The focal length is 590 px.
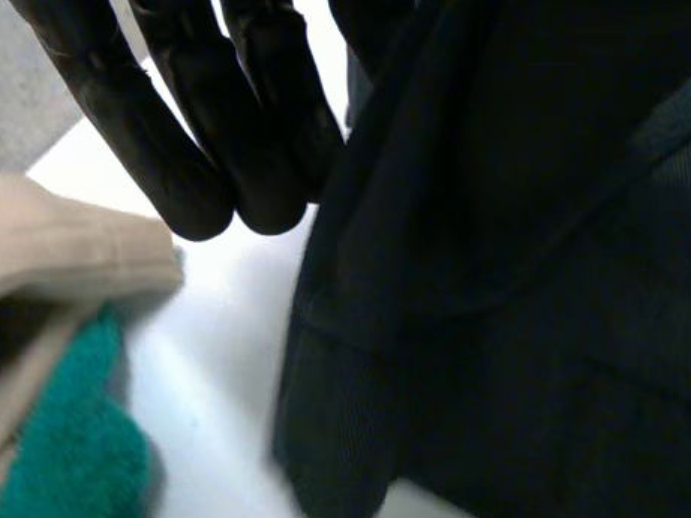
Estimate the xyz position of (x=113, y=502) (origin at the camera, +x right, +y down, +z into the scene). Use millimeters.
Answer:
(-64, 67, 163)

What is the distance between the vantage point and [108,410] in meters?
0.183

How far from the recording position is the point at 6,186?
0.715 ft

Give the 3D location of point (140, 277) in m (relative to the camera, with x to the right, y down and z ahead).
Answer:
(-0.079, 0.007, 0.226)

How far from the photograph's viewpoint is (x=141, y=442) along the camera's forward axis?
175mm

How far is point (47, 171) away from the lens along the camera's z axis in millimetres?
468

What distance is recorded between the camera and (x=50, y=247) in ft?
0.652

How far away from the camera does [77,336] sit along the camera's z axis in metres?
0.211

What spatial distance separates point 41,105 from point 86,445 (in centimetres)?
41.0

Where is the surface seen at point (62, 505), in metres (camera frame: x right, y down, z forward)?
(-0.078, 0.068, 0.162)

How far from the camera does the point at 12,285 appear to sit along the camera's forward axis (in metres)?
0.186

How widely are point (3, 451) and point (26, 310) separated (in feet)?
0.162

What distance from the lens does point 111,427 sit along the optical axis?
0.585 feet

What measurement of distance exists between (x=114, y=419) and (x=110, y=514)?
2.9cm

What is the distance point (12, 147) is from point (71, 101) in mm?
63

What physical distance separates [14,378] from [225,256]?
0.268 ft

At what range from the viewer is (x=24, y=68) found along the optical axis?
0.477 meters

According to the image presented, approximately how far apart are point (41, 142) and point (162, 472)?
41.8 centimetres
